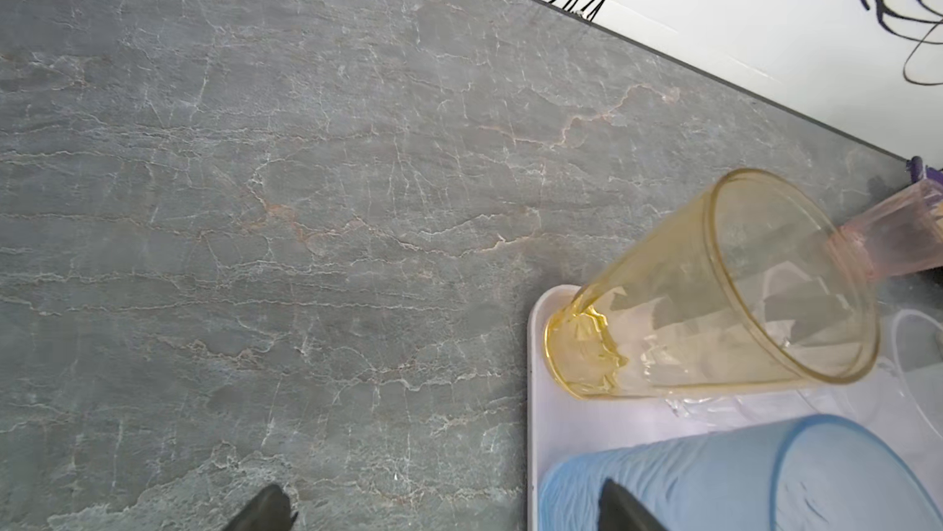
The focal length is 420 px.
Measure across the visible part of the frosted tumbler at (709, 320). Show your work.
Physical span ≈ 7.6 cm
Edge pixels: (698, 196), (717, 394)
Apparent span = √((717 − 698)² + (394 − 196)²) = 199 px
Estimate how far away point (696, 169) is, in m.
0.40
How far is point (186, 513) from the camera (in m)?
0.19
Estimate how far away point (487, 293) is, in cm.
27.7
